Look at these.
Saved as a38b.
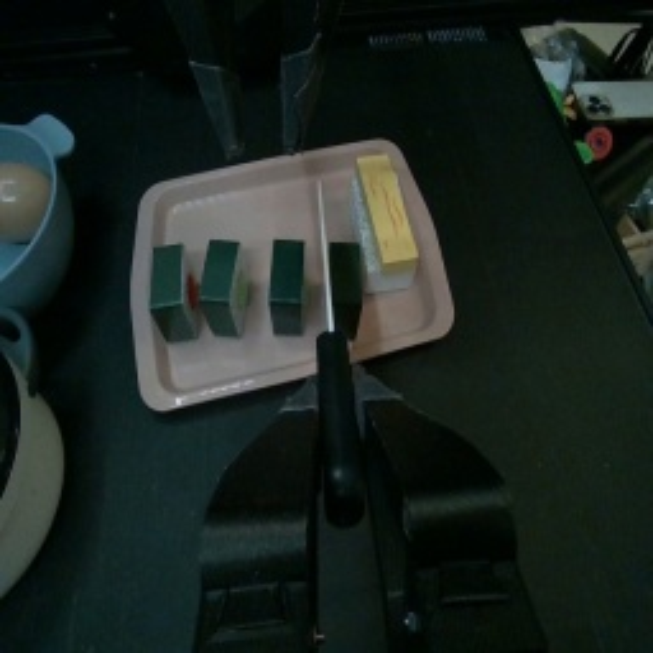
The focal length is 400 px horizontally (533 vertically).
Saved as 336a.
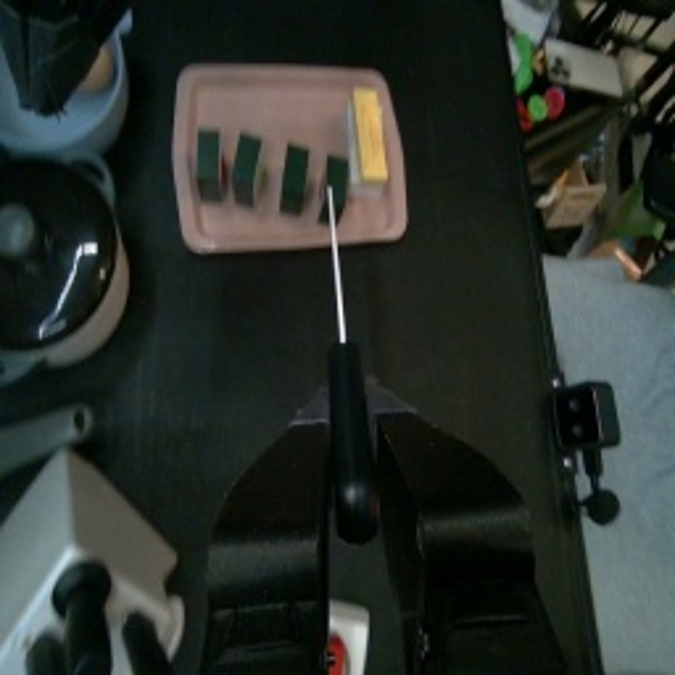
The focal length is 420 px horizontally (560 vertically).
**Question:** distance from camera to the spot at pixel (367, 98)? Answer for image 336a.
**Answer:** The spot at pixel (367, 98) sits about 419 millimeters away.

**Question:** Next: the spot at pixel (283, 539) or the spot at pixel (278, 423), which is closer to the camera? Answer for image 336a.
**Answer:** The spot at pixel (283, 539), it seems.

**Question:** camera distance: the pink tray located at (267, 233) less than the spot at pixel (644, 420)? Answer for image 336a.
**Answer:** Yes

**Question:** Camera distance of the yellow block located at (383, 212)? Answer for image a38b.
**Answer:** I'd say 310 millimeters.

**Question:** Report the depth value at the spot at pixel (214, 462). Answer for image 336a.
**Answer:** That's 346 millimeters.

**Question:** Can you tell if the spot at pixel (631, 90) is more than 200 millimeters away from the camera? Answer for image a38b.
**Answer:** Yes

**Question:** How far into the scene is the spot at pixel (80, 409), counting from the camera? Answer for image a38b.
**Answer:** Roughly 269 millimeters from the viewpoint.

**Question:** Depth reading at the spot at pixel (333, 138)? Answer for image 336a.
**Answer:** Roughly 431 millimeters.

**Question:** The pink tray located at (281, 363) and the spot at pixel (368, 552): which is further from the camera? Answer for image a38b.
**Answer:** The pink tray located at (281, 363) is the more distant one.

